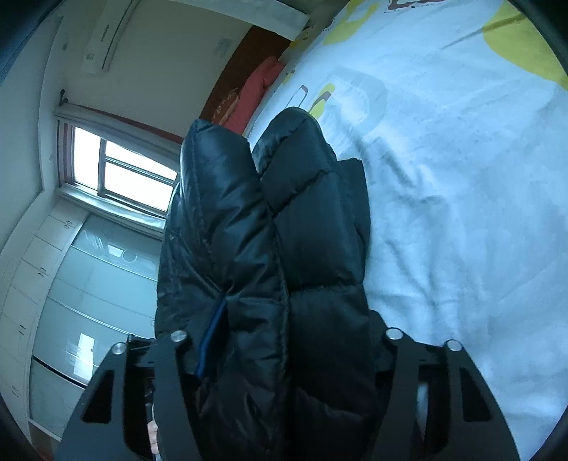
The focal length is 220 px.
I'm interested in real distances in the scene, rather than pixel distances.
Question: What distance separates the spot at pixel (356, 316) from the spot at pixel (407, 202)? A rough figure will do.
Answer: 7 centimeters

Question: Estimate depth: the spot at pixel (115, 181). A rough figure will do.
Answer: 195 centimeters

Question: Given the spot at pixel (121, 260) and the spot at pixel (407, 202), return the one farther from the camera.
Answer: the spot at pixel (121, 260)

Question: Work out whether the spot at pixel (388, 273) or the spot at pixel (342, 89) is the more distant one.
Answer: the spot at pixel (342, 89)

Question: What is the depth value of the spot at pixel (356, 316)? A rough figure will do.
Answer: 8 centimeters

